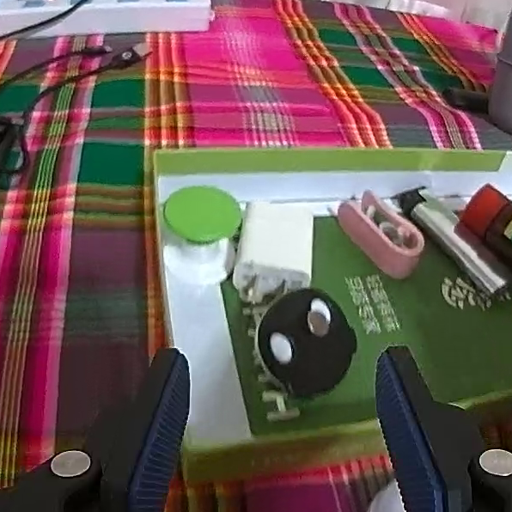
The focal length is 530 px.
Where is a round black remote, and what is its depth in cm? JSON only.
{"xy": [307, 342], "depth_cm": 19.6}
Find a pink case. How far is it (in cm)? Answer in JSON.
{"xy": [380, 234], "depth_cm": 24.6}
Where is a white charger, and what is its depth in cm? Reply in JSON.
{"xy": [276, 247], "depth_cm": 22.6}
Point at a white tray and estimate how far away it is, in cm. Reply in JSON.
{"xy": [194, 320], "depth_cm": 21.5}
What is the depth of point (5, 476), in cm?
15.3
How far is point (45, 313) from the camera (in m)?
0.21
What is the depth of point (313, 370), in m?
0.19
